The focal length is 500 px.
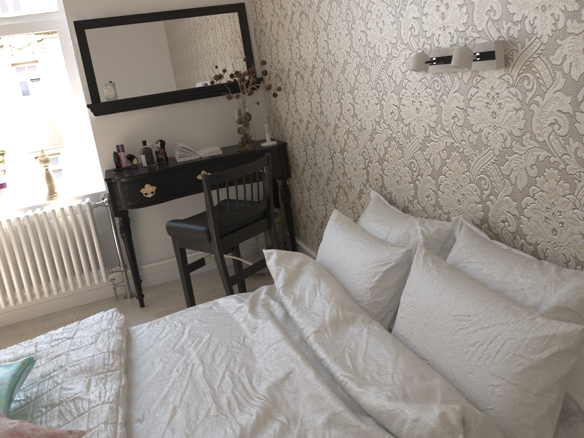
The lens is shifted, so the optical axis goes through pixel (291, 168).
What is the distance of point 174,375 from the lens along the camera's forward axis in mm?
1428

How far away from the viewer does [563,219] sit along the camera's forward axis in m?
1.22

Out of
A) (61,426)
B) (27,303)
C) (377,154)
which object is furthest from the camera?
(27,303)

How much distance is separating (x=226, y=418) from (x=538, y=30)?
1.18 m

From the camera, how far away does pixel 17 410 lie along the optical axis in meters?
1.35

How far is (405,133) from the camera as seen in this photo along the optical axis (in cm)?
182

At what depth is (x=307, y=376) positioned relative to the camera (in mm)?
1249

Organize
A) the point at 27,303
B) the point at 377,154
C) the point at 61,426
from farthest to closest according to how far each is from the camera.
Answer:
the point at 27,303
the point at 377,154
the point at 61,426

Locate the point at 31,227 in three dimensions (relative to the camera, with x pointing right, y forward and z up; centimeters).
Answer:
(-152, 293, -35)

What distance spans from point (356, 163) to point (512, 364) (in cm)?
134

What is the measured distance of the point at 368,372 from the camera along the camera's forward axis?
1.21 meters

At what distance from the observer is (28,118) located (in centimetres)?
293

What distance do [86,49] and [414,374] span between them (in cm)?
270

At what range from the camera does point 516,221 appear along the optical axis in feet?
4.52

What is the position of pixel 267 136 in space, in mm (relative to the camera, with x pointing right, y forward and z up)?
(-153, 3176, 204)

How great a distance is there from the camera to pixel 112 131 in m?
3.15

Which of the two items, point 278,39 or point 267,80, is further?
point 267,80

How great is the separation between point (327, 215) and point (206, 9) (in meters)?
1.55

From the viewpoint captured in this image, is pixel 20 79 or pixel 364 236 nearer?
pixel 364 236

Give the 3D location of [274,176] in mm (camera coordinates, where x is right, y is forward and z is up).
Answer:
(-111, 3102, -50)

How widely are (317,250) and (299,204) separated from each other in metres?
0.33

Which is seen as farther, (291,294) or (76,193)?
(76,193)

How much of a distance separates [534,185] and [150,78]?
2500 mm
